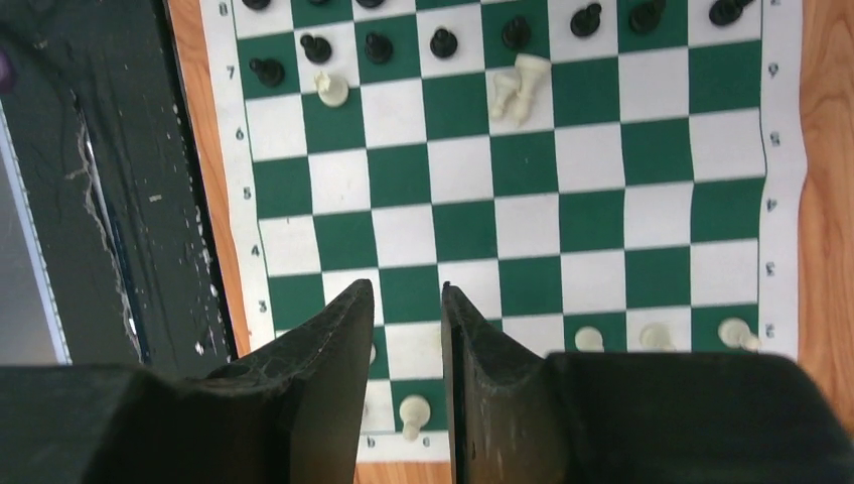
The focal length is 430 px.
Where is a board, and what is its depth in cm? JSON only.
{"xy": [603, 217], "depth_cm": 25.2}
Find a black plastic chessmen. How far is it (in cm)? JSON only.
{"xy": [585, 20], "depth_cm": 23.3}
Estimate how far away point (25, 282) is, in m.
0.299
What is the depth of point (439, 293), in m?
0.269
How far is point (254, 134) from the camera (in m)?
0.268
